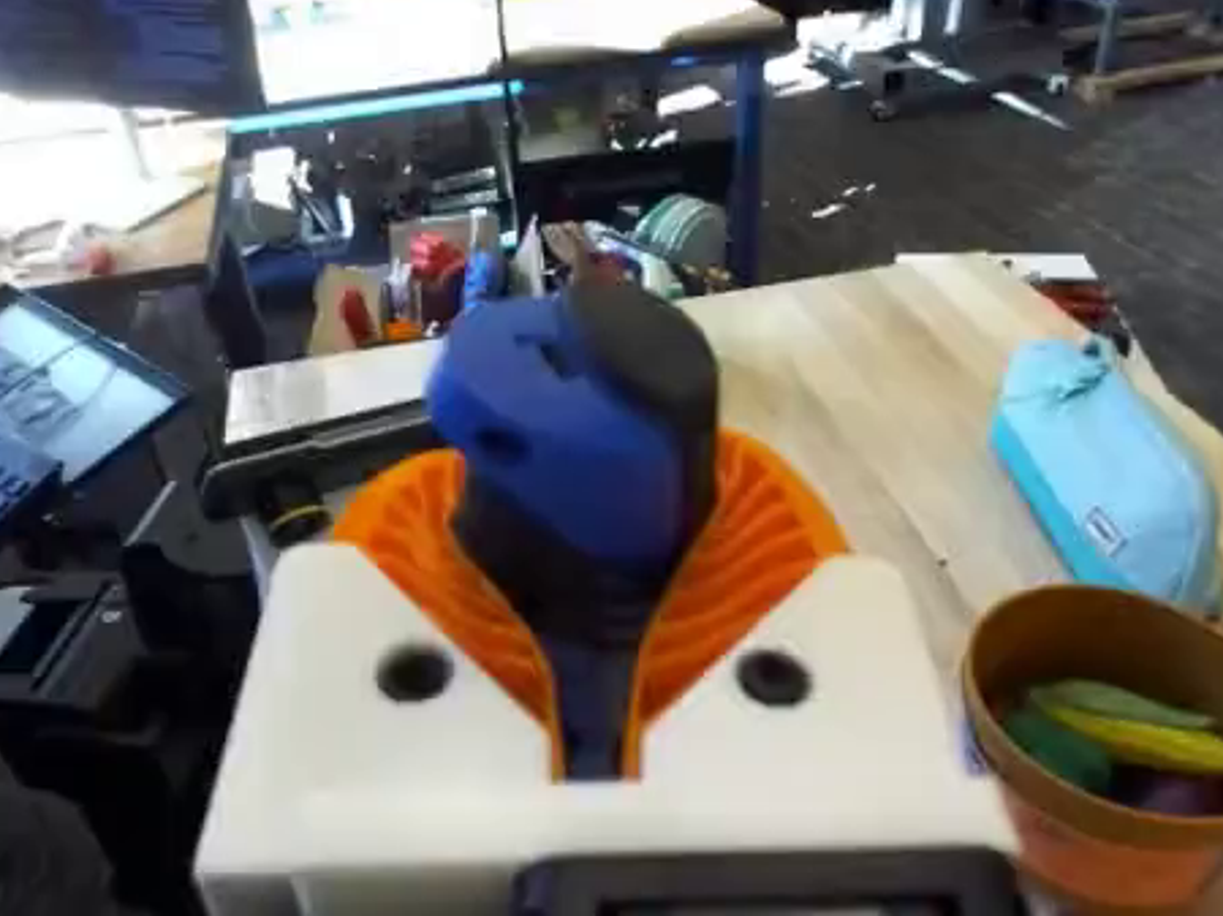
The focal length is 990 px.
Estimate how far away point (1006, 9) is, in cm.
437.6
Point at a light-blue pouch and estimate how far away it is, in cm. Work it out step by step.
Pixel: (1107, 493)
Endpoints: (1036, 531), (1184, 438)
Size in pixels = sqrt((1184 - 1036)^2 + (531 - 438)^2) = 175 px
Physical size: about 12.1 cm
Depth = focal length * physical size / size in pixels = 990 * 12.1 / 175 = 68.5 cm
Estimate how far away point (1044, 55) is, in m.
3.97
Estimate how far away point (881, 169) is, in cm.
340.3
